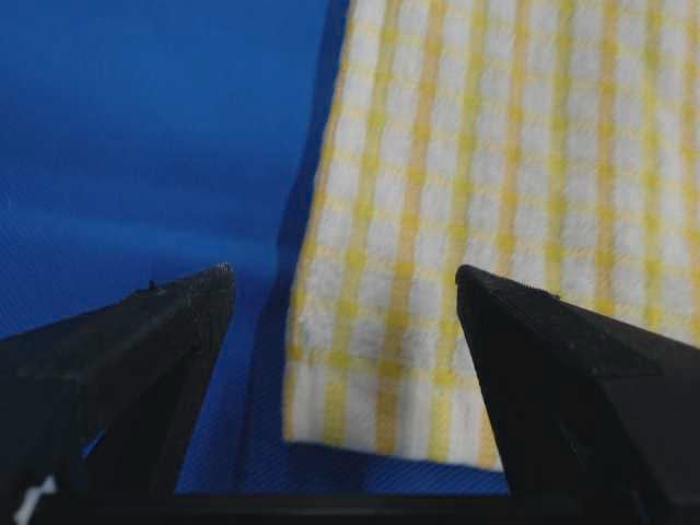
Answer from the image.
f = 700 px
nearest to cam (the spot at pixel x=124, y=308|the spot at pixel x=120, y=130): The spot at pixel x=124, y=308.
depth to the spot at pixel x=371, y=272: 17.9cm.
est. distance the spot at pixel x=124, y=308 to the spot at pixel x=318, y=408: 6.5cm.
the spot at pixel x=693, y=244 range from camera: 18.8cm.
